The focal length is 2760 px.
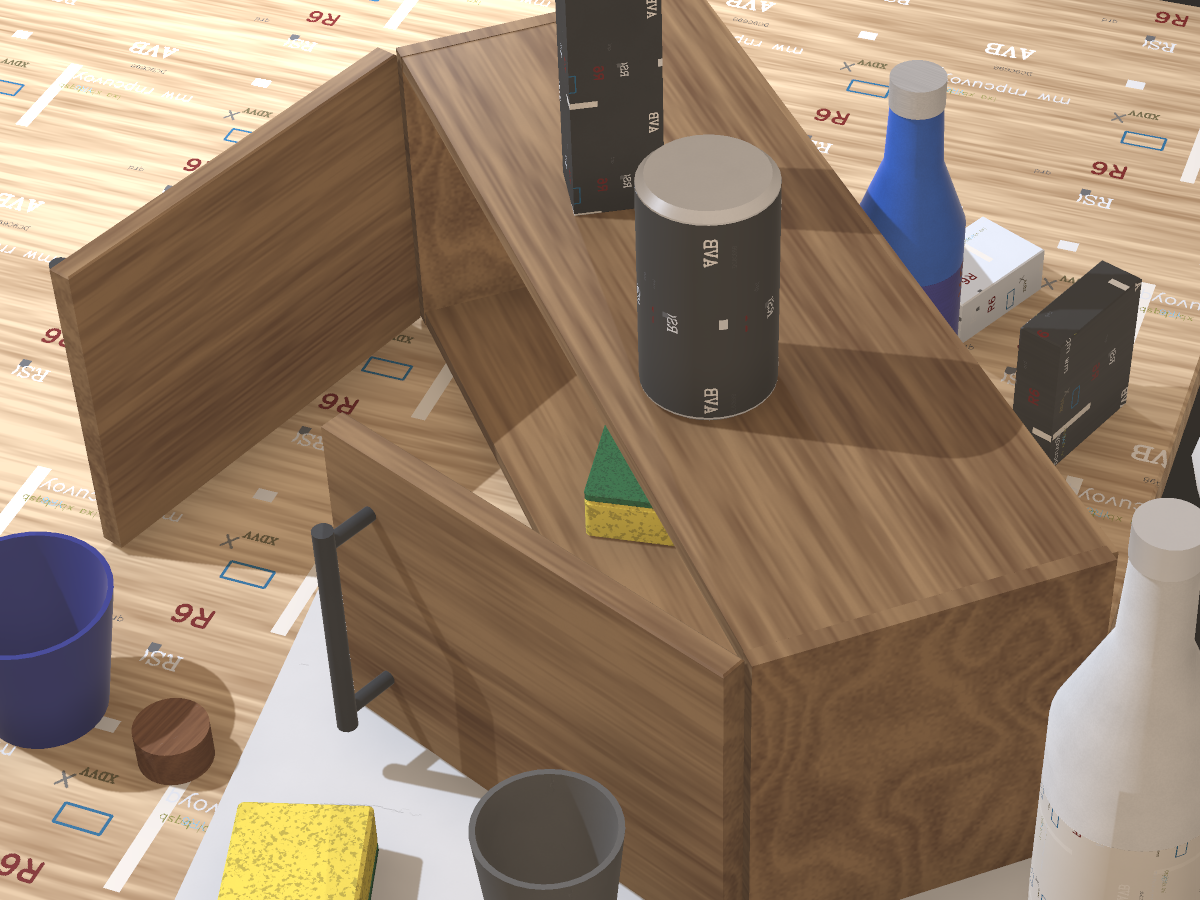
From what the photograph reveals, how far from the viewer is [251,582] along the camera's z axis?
1.50 metres

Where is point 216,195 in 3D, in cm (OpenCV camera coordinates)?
(-20.2, -13.4, 145.7)

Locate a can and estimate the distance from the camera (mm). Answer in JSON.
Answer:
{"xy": [708, 275], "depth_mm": 1232}

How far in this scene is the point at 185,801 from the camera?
138.3 centimetres

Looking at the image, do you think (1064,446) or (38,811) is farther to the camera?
(1064,446)

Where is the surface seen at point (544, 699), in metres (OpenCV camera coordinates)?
(-0.026, 0.116, 1.288)

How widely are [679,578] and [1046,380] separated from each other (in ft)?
0.75

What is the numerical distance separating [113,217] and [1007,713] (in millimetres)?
745

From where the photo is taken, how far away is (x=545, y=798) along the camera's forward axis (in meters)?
1.26

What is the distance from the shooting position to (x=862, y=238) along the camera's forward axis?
1.40 metres

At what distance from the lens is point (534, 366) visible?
5.281 feet

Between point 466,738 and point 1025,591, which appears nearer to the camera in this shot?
point 1025,591

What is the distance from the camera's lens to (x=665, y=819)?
49.93 inches

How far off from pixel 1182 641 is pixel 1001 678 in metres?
0.15

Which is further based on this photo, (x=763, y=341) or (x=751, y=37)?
(x=751, y=37)

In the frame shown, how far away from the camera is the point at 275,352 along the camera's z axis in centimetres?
155.5

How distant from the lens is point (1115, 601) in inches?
57.87

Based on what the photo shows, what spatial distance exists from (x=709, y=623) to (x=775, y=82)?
519 millimetres
